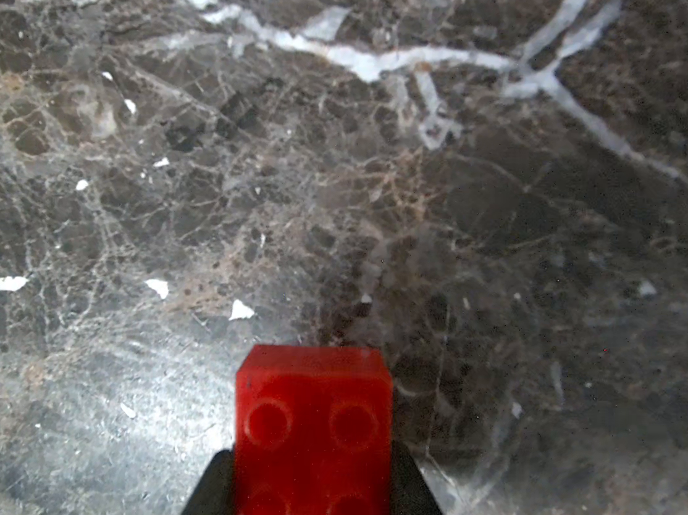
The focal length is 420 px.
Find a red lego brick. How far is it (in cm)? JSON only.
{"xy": [313, 396], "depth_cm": 8.2}
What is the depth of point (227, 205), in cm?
12.9
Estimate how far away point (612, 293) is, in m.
0.111
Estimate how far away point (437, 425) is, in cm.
12.0
